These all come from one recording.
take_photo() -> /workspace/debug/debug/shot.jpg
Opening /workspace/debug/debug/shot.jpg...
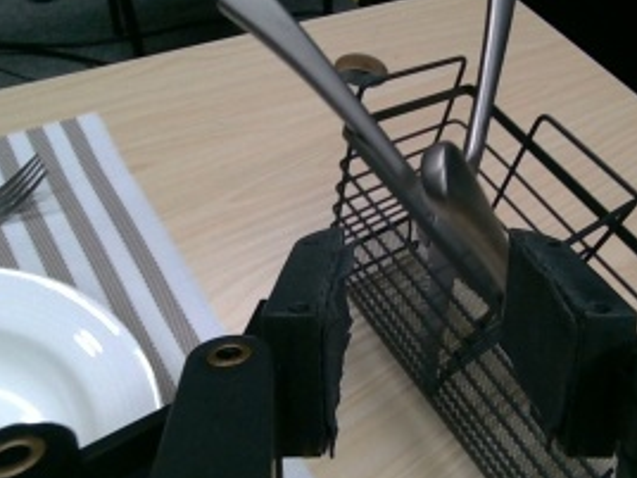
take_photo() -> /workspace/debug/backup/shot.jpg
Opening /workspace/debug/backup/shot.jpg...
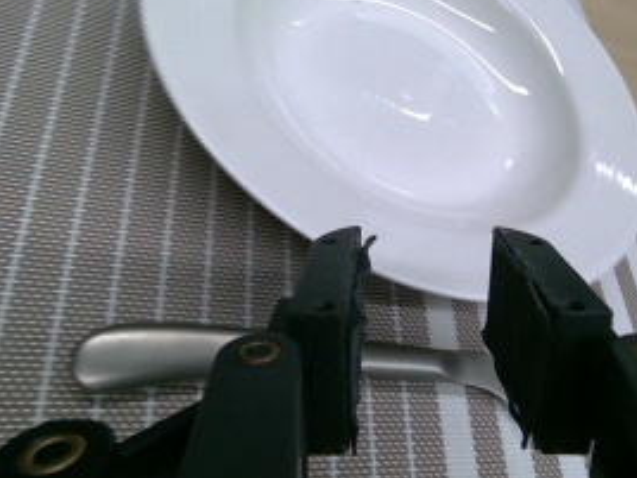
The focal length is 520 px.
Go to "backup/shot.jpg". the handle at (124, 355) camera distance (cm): 14.3
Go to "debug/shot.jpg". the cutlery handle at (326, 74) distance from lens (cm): 21.4
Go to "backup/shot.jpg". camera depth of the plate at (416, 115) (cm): 22.1
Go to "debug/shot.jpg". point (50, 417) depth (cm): 26.9
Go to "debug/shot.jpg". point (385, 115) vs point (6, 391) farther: point (6, 391)
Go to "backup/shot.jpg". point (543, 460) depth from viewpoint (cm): 16.9
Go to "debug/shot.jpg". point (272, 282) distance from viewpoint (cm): 33.3
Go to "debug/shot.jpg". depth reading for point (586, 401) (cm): 7.2
